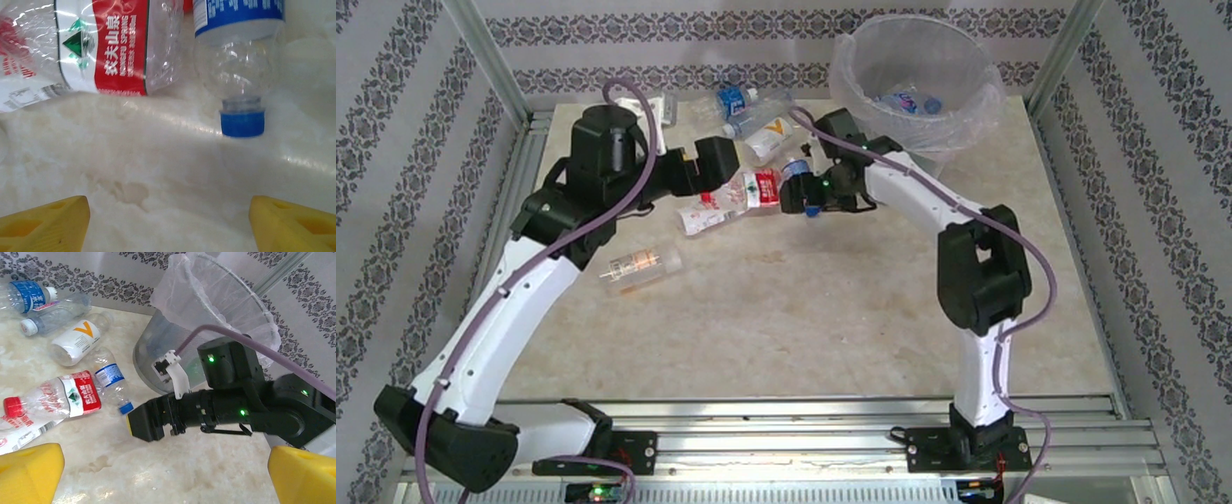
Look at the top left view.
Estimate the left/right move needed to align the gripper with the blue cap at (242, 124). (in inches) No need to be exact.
In the left-right direction, the blue cap at (242, 124) is displaced from the claw by 2 inches right.
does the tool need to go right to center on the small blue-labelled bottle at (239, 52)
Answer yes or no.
yes
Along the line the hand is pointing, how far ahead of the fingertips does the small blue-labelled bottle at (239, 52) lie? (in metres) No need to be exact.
The small blue-labelled bottle at (239, 52) lies ahead of the gripper tips, along the gripper axis, by 0.07 metres.
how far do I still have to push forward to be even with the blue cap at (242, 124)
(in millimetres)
Along the tool axis, the blue cap at (242, 124) sits beyond the tool tip by 57 millimetres.
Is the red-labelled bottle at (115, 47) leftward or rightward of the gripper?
In this image, the red-labelled bottle at (115, 47) sits on the gripper's left.
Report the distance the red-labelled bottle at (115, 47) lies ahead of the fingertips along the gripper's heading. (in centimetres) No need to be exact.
To be level with the red-labelled bottle at (115, 47), the gripper must still advance 8 centimetres.
